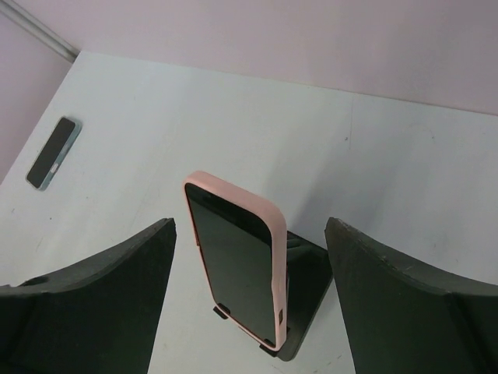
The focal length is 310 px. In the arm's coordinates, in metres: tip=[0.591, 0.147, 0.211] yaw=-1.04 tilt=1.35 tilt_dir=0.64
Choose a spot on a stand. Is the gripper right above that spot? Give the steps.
Stand: pixel (306, 288)
Spot straight below the gripper: (258, 229)
Offset right in the picture ≈ -0.021 m, ignoring height (the point only appears right of the landing spot because of the viewpoint)
Offset up in the picture ≈ -0.011 m
Picture right, in the arm's axes = (cos(yaw), sin(yaw)) = (cos(-1.04), sin(-1.04)) = (0.506, -0.862)
Picture up, in the arm's axes = (-sin(yaw), cos(yaw)) = (0.862, 0.506)
Move = offset right × picture right + offset up × picture up = -0.021 × (0.506, -0.862) + (-0.011) × (0.862, 0.506) = (-0.020, 0.013) m
Target = tip + move = (0.591, 0.147) + (-0.020, 0.013) = (0.571, 0.160) m
Distance to move = √((-0.020)² + 0.013²) = 0.024 m
Lined up (within 0.02 m)? 0.024 ≥ 0.02, so no
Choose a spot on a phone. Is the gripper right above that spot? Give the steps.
Phone: pixel (237, 269)
Spot straight below the gripper: (258, 229)
Offset right in the picture ≈ -0.035 m
Offset up in the picture ≈ -0.010 m
Picture right, in the arm's axes = (cos(yaw), sin(yaw)) = (cos(-1.04), sin(-1.04)) = (0.506, -0.862)
Picture up, in the arm's axes = (-sin(yaw), cos(yaw)) = (0.862, 0.506)
Move = offset right × picture right + offset up × picture up = -0.035 × (0.506, -0.862) + (-0.010) × (0.862, 0.506) = (-0.026, 0.025) m
Target = tip + move = (0.591, 0.147) + (-0.026, 0.025) = (0.565, 0.172) m
Distance to move = √((-0.026)² + 0.025²) = 0.036 m
Lined up (within 0.02 m)? 0.036 ≥ 0.02, so no
